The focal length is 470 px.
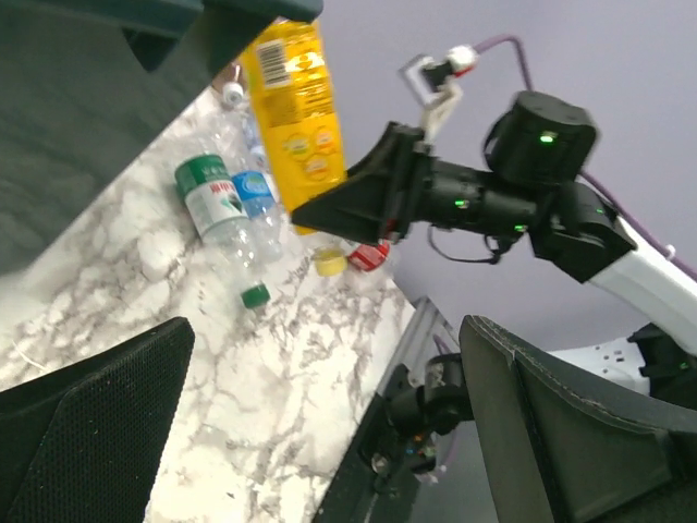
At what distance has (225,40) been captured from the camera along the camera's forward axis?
0.250 m

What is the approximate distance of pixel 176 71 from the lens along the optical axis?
25.1cm

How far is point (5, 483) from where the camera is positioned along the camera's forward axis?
66 millimetres

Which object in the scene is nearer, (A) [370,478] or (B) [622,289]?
(B) [622,289]

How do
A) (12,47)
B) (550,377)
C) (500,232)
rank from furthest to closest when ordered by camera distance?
(500,232), (12,47), (550,377)

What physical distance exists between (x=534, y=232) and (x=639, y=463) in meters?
0.378

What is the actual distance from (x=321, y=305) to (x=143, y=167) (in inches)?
11.91

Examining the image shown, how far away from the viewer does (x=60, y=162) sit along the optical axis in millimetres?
277

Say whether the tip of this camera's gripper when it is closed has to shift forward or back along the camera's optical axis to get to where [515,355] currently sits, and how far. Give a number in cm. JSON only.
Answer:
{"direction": "back", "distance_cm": 4.2}

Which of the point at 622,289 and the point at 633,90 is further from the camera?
the point at 633,90

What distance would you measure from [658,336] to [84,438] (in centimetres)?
55.6

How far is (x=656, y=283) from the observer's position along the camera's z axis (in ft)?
1.383

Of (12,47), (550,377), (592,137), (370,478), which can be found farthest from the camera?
(370,478)

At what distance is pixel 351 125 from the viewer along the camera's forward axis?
850mm

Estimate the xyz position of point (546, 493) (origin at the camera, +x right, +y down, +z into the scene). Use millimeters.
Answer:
(38, 44, 89)

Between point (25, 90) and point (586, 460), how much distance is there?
24.3 cm

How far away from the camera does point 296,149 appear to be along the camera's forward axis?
383 millimetres

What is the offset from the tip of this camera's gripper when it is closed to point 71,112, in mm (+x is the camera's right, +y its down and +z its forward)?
(-132, -95, 87)

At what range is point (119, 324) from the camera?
453mm

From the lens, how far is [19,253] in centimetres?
37.2

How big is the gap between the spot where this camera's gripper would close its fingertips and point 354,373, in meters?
0.546

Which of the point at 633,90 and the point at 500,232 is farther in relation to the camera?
the point at 633,90

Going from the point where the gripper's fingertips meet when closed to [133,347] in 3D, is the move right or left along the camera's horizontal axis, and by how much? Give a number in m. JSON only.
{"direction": "left", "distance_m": 0.043}

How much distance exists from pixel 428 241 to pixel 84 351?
602 mm

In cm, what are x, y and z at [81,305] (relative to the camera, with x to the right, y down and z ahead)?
(-24.9, 4.1, 43.5)

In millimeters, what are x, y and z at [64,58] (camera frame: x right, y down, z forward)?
(-119, -85, 197)

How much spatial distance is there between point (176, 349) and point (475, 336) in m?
0.086
